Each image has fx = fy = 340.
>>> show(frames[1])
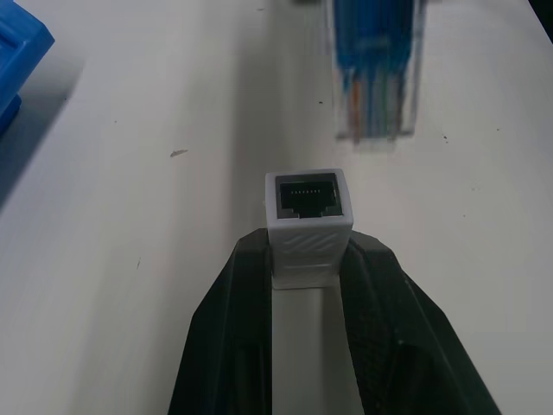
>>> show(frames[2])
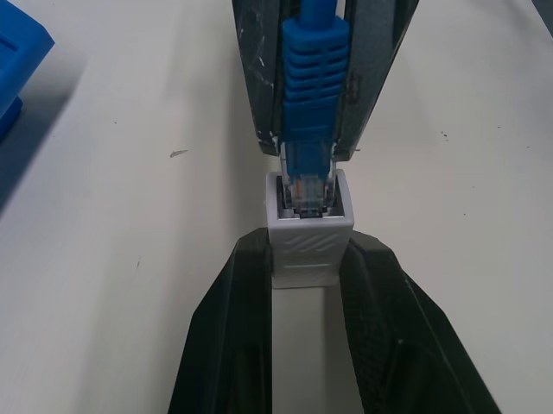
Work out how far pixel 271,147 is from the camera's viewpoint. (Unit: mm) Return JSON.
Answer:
{"value_mm": 70}
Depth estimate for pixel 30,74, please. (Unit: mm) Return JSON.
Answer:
{"value_mm": 124}
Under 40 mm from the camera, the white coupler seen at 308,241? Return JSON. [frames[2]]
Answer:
{"value": false}
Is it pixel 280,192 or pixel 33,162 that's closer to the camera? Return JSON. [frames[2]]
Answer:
{"value": "pixel 280,192"}
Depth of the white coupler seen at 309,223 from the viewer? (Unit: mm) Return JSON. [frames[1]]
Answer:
{"value_mm": 79}
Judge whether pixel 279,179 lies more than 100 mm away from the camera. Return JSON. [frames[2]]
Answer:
{"value": false}
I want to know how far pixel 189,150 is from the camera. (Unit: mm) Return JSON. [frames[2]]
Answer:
{"value_mm": 135}
